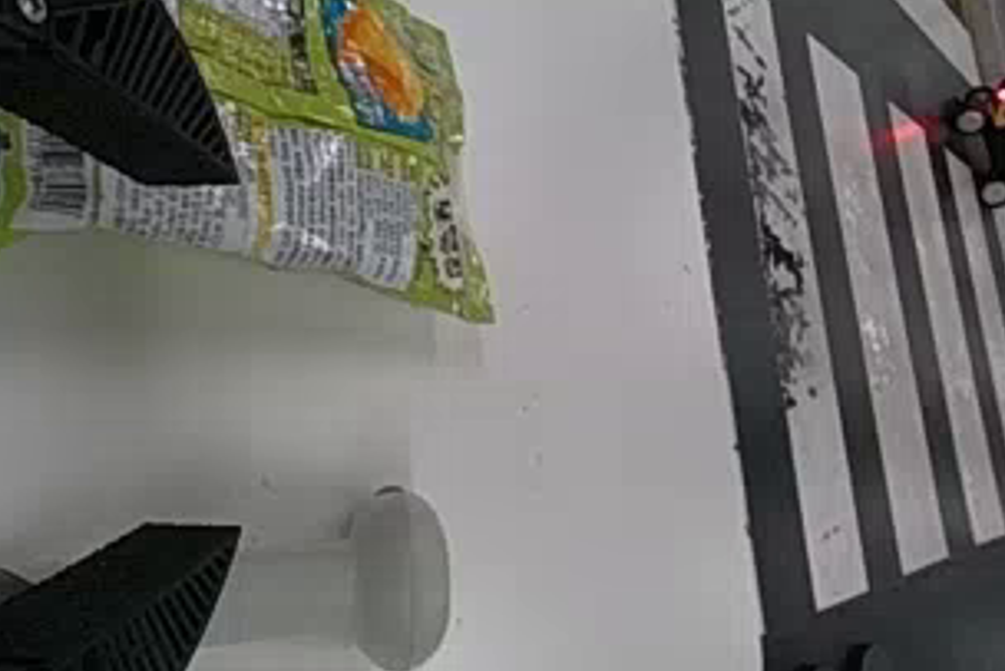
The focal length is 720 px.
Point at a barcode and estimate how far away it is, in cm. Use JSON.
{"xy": [61, 196], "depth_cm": 22.2}
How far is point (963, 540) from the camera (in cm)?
317.2
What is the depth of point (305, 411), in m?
0.314
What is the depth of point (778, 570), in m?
2.034
